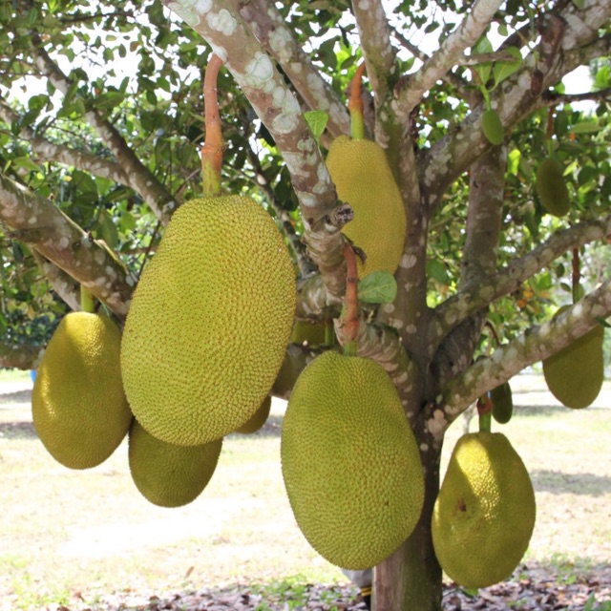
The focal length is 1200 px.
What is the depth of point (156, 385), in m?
1.886
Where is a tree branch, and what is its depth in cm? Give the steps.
Pixel: (115, 145)
Edge pixels: (33, 48), (171, 214)
Span in the image = √((171 - 33)² + (214 - 48)²) = 216 px
Physical span ≈ 64.4 cm
Distance from the camera = focal length × physical span / span in the image = 1200 × 64.4 / 216 = 357.8 cm
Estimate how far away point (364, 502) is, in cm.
209.5
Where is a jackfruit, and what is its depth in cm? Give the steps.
Pixel: (209, 322)
Edge pixels: (175, 442), (242, 198)
Span in the image = √((242 - 175)² + (442 - 198)²) = 253 px
Physical span ≈ 40.1 cm
Distance from the camera = focal length × physical span / span in the image = 1200 × 40.1 / 253 = 190.2 cm
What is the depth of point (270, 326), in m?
1.915
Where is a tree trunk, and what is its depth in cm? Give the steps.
Pixel: (413, 561)
Edge pixels: (400, 609), (438, 452)
Span in the image = √((438 - 400)² + (609 - 452)²) = 162 px
Physical span ≈ 42.0 cm
Distance from the camera = focal length × physical span / span in the image = 1200 × 42.0 / 162 = 311.1 cm
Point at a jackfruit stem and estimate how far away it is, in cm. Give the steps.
Pixel: (211, 132)
Edge pixels: (211, 195), (213, 53)
Span in the image = √((213 - 211)² + (195 - 53)²) = 142 px
Physical span ≈ 22.5 cm
Distance from the camera = focal length × physical span / span in the image = 1200 × 22.5 / 142 = 190.1 cm
